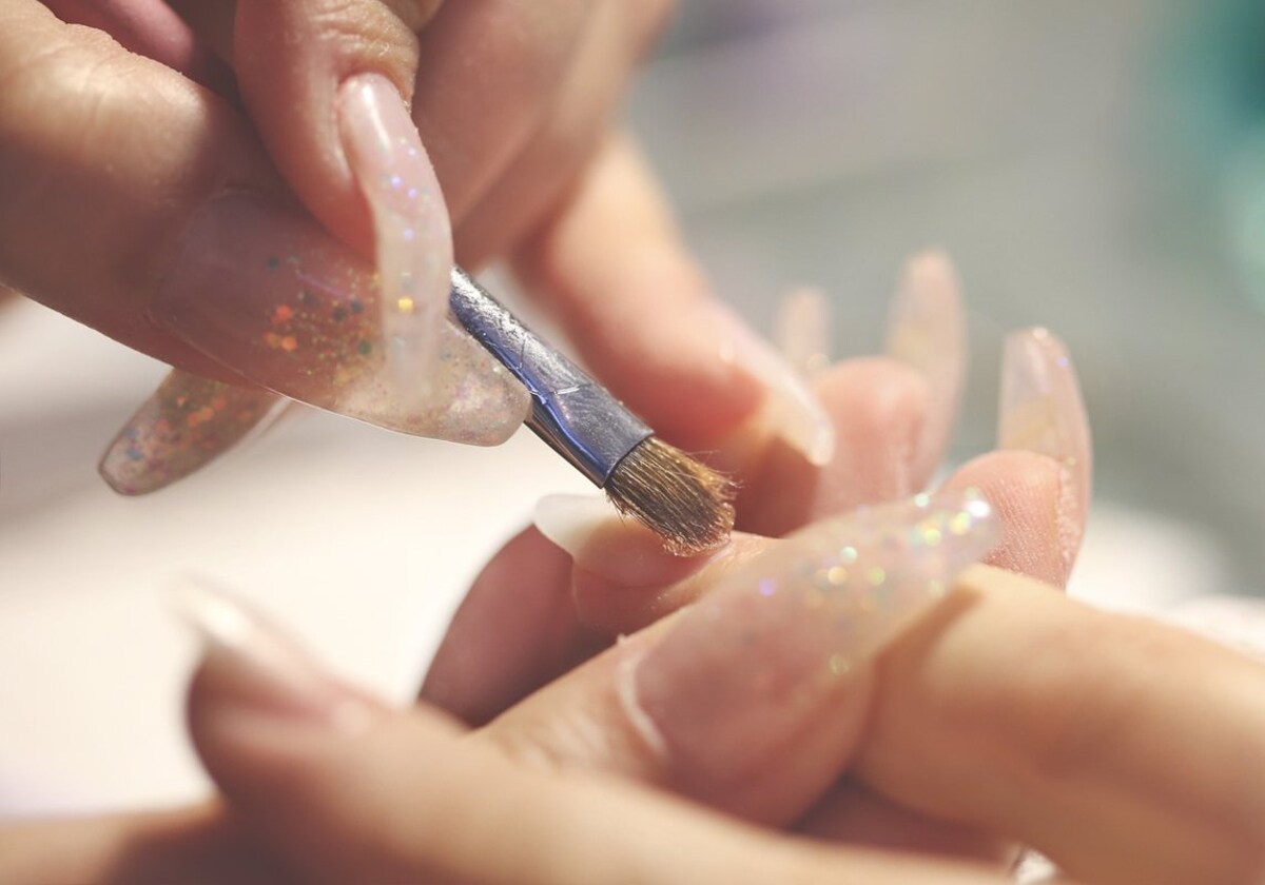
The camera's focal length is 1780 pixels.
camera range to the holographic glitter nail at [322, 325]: 13.7 cm
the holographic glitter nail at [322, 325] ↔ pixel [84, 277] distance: 1.8 cm
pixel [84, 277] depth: 13.3 cm
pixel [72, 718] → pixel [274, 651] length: 9.4 cm
